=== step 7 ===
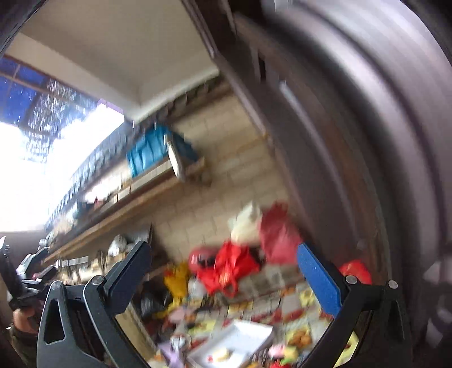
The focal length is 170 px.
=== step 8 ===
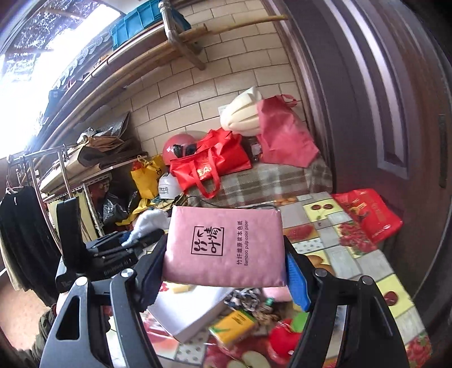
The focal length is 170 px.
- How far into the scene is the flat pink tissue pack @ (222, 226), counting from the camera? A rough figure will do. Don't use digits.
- nine centimetres
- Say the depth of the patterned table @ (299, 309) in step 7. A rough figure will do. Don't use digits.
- fifty-nine centimetres
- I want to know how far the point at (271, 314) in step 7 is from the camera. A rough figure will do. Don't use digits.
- sixty-six centimetres
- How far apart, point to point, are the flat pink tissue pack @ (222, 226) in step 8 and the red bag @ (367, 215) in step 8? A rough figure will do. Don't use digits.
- seventy-two centimetres
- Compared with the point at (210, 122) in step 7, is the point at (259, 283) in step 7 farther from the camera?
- nope
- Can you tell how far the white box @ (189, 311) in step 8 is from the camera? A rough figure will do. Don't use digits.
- twenty-nine centimetres
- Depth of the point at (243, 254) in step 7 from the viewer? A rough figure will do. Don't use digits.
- one hundred two centimetres
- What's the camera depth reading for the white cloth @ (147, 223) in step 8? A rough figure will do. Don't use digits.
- twenty-two centimetres
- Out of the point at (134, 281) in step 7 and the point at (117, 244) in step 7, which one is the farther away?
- the point at (117, 244) in step 7
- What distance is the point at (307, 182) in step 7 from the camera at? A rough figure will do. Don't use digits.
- eighty-nine centimetres
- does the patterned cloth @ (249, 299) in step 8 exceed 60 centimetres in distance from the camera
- nope
